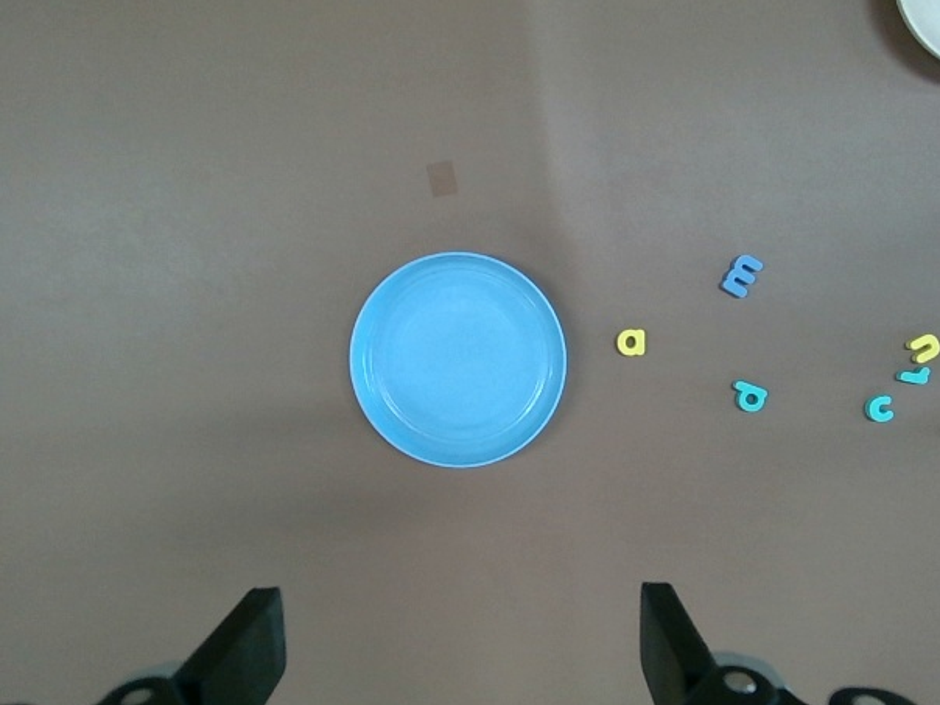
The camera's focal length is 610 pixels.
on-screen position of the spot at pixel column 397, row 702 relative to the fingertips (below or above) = below
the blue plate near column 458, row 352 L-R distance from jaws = 3.2 centimeters left
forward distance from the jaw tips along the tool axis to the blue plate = 40.9 centimeters
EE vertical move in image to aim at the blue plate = up
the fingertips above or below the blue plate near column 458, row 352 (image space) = below
